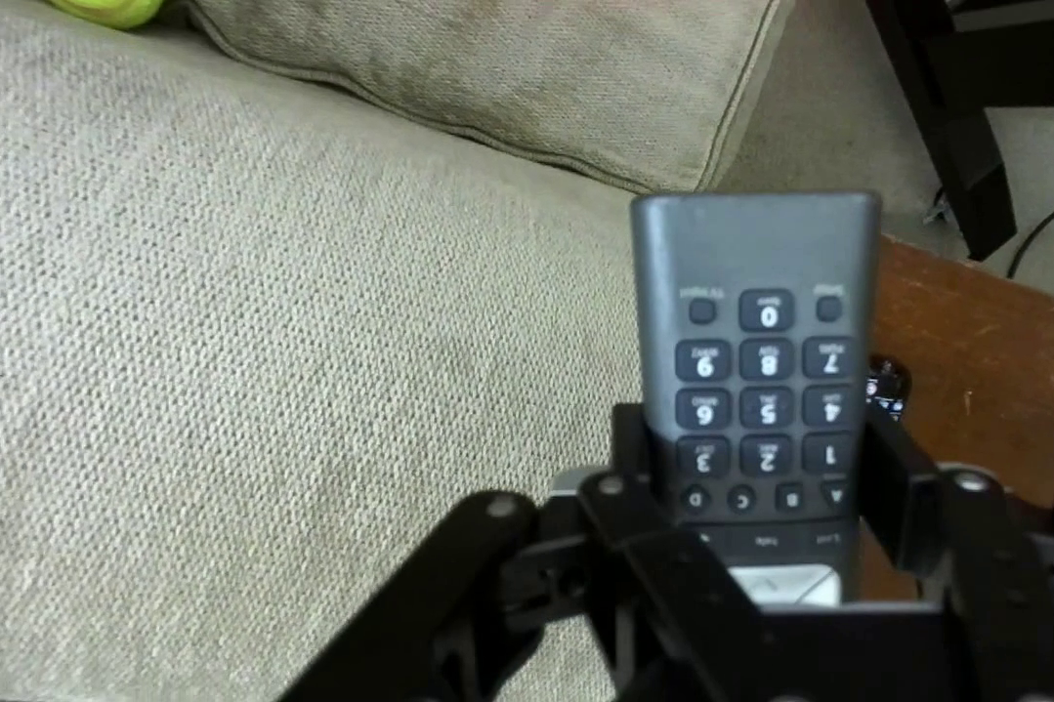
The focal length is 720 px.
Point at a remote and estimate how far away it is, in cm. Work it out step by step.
Pixel: (756, 262)
Endpoints: (643, 401), (864, 398)
Size in pixels = sqrt((864 - 643)**2 + (401 - 398)**2) = 221 px
True size ~ 4.6 cm
Distance = focal length * true size / size in pixels = 720 * 4.6 / 221 = 15.0 cm
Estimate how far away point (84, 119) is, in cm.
27.3
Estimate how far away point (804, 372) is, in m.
0.147
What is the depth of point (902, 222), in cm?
111.4
